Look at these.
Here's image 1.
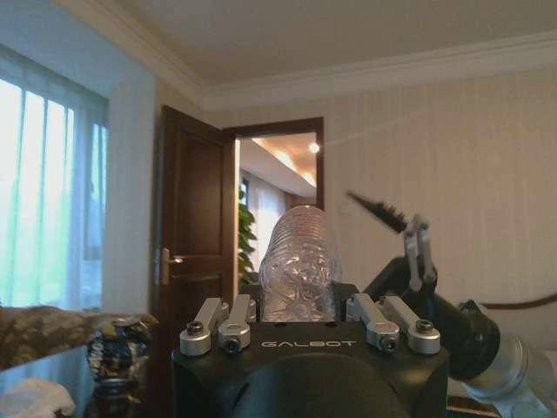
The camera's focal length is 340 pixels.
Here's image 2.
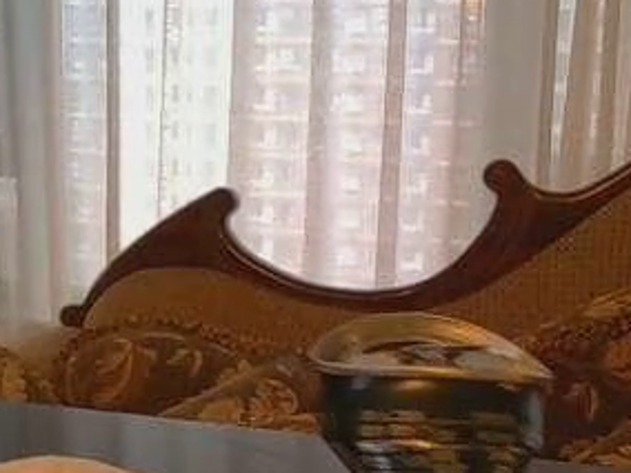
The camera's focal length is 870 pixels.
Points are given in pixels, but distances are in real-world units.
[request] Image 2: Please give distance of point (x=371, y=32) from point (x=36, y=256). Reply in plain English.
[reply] The actual distance between point (x=371, y=32) and point (x=36, y=256) is close to 114cm.
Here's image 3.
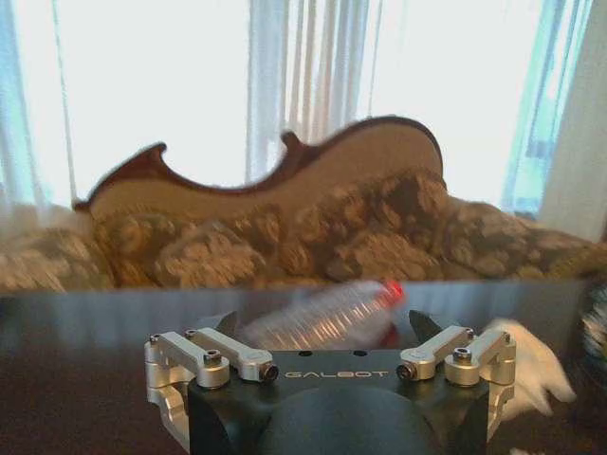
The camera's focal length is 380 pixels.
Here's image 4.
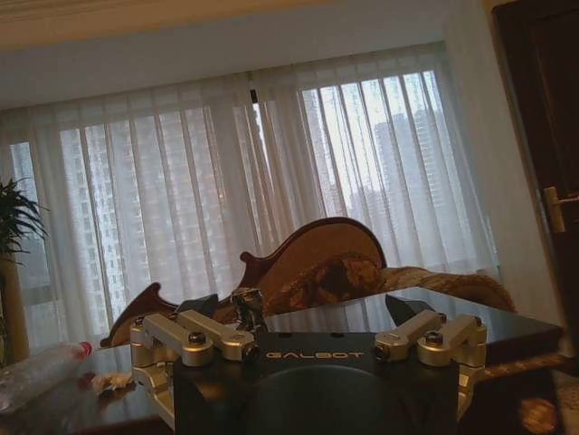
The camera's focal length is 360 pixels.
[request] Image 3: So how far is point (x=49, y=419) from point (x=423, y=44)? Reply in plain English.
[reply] Measured in 3D, the distance from point (x=49, y=419) to point (x=423, y=44) is 259cm.
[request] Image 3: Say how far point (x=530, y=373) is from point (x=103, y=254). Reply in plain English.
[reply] Straight-line distance, point (x=530, y=373) to point (x=103, y=254): 135cm.
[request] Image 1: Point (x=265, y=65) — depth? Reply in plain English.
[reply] As far as I can tell, point (x=265, y=65) is 259cm from the camera.
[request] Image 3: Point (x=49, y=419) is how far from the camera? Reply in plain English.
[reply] The z-distance from the camera to point (x=49, y=419) is 28cm.
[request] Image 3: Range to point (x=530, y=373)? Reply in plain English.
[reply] From the lens, point (x=530, y=373) is about 34cm away.
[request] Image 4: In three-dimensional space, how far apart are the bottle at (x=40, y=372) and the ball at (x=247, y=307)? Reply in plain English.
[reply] The vector from the bottle at (x=40, y=372) to the ball at (x=247, y=307) has a length of 33cm.
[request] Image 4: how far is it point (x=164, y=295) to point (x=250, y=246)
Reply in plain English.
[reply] A straight line from point (x=164, y=295) to point (x=250, y=246) would be 73cm long.
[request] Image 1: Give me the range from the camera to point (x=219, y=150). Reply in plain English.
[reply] Along the camera's viewing axis, point (x=219, y=150) is 285cm out.
